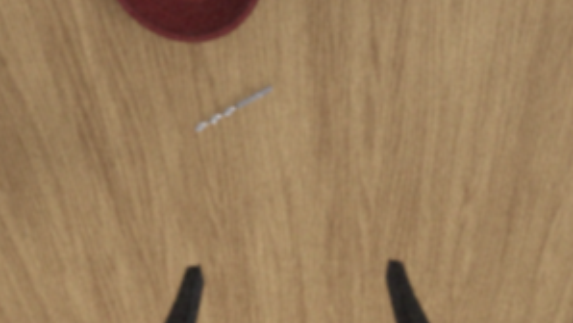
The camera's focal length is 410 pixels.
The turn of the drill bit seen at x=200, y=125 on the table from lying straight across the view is 27 degrees.
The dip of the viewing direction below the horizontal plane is 64 degrees.
